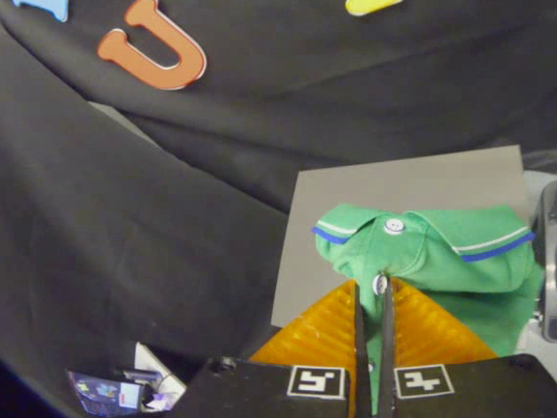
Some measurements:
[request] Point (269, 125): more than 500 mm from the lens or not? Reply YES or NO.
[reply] YES
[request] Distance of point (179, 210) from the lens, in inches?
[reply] Approx. 43.0 in
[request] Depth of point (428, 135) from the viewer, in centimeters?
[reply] Approx. 82.0 cm
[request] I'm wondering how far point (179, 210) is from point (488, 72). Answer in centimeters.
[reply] Approx. 107.4 cm
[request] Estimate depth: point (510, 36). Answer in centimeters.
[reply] Approx. 39.5 cm
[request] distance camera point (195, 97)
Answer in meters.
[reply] Approx. 0.806 m
